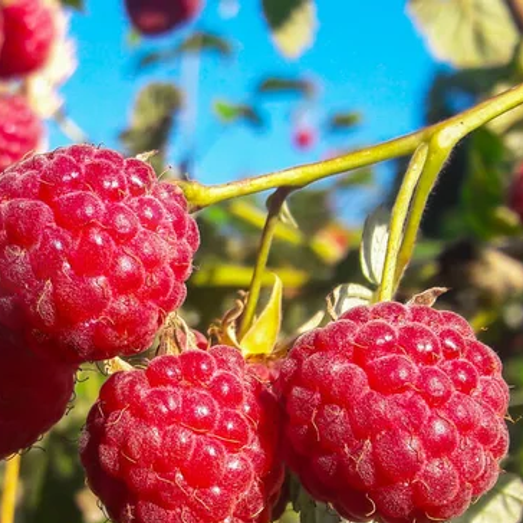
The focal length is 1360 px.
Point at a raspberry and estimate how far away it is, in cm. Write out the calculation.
Pixel: (394, 415)
Edge pixels: (293, 349), (494, 482)
Size in pixels = √((494 - 293)² + (482 - 349)²) = 241 px
Actual size ≈ 2.1 cm
Distance = focal length × actual size / size in pixels = 1360 × 2.1 / 241 = 11.9 cm
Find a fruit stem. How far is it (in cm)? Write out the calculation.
Pixel: (400, 221)
Edge pixels: (381, 299), (420, 144)
Size in pixels = √((420 - 381)² + (299 - 144)²) = 160 px
Actual size ≈ 1.4 cm
Distance = focal length × actual size / size in pixels = 1360 × 1.4 / 160 = 11.9 cm
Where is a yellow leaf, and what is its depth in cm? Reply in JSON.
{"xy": [265, 325], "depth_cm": 13.4}
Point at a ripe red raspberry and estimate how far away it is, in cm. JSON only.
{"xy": [81, 252], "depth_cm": 11.9}
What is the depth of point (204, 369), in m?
0.124
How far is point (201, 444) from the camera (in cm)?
12.0
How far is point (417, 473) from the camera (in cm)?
11.5
